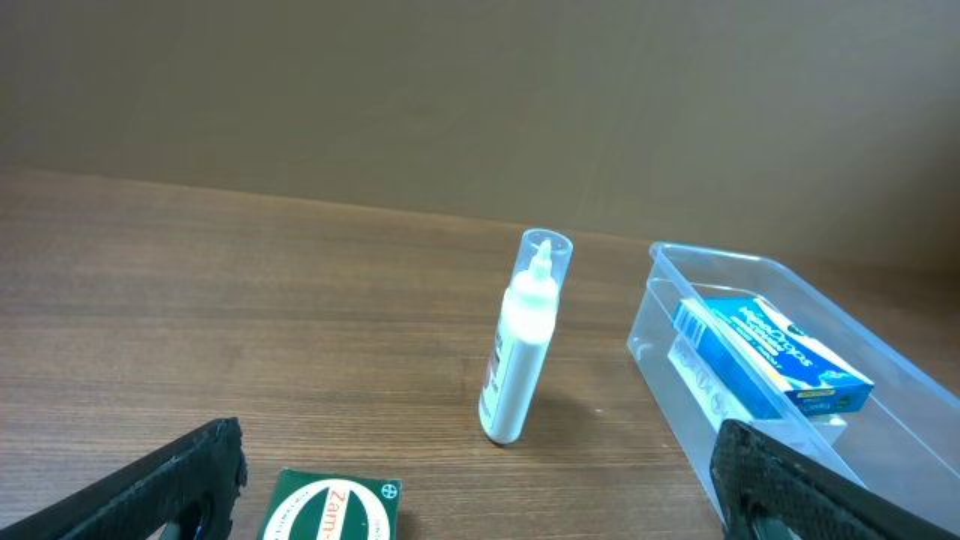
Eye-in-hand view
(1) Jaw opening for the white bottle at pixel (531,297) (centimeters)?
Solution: 3.1 centimeters
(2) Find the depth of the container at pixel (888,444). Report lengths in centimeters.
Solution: 31.2 centimeters
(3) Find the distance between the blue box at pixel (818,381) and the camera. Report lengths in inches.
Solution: 12.3 inches
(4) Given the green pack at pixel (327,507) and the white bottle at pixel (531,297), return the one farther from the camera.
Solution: the white bottle
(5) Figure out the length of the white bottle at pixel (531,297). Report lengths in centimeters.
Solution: 13.9 centimeters
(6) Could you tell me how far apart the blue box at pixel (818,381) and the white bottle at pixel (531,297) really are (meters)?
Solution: 0.201 meters
